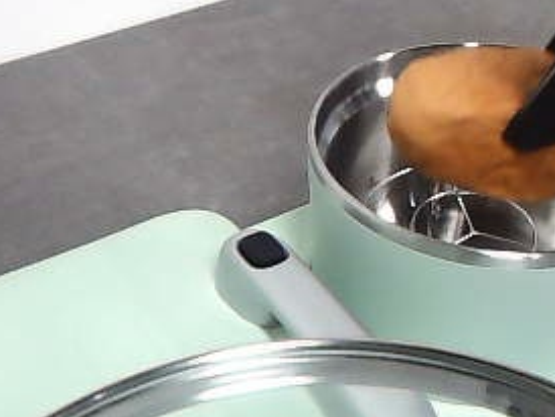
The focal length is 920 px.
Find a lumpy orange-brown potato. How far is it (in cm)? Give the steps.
Location: (454, 104)
Opposite edges: (502, 47), (502, 197)
Size in pixels = 197 − 47 = 150 px
Actual size ≈ 6.3 cm
Distance = focal length × actual size ÷ size in pixels = 920 × 6.3 ÷ 150 = 38.6 cm
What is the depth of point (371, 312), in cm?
39.4
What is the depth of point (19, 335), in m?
0.384
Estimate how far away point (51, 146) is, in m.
0.620
